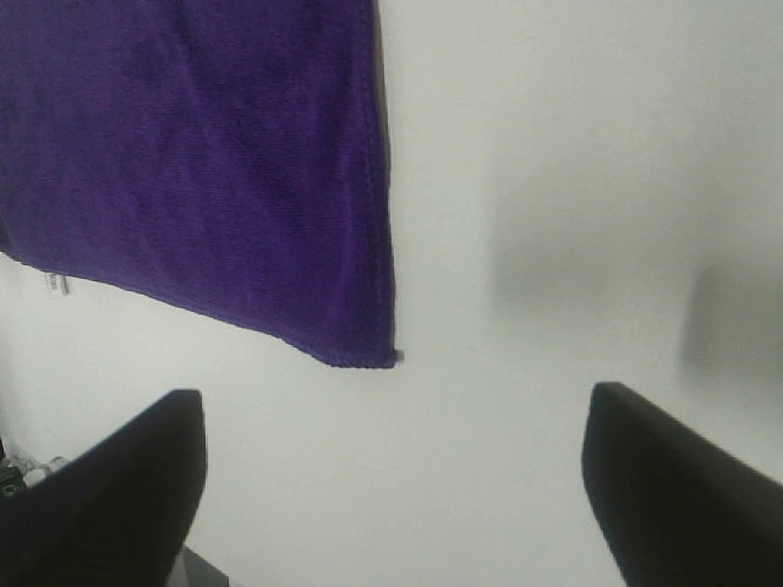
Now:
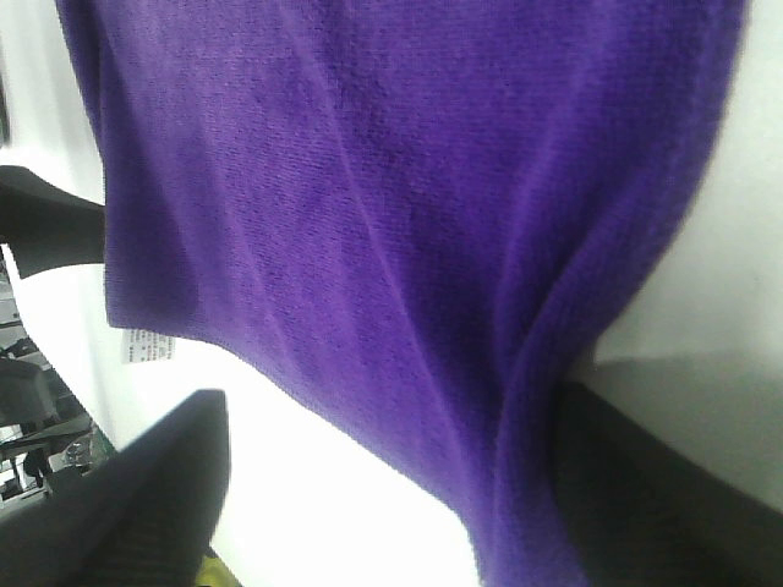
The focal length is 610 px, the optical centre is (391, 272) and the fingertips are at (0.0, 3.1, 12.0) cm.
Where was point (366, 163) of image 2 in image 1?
[208, 94]
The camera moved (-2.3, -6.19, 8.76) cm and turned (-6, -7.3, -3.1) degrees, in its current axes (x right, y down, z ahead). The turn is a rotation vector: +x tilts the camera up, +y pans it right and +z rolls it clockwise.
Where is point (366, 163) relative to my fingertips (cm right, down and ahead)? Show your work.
Match in image 1: (208, 94)
Lens distortion: small
Without the rotation = (208, 94) rotated by (6, 7.3, 3.1) degrees = (296, 21)
Parallax in y = 21 - 163 = -142 px
Pixels from centre = 21 - 272 = -251 px
Depth = (focal length * move down - pixels from centre * move ahead) / parallax = (610 * (-6.19) - (-251) * 8.76) / (-142) = (-3775.9 - (-2198.76)) / (-142) = -1577.14 / (-142) = 11.1 cm
Right of the camera = (x - centre x) * depth / focal length = (366 - 391) * 11.1 / 610 = -0.5 cm
Down from the camera = (y - centre y) * depth / focal length = (163 - 272) * 11.1 / 610 = -2.0 cm
From the fingertips = (right, down, depth) - fingertips = (-0.5, -2.0, 11.1) - (0.0, 3.1, 12.0) = (-0.5, -5.1, -0.9) cm
Between the fingers? no
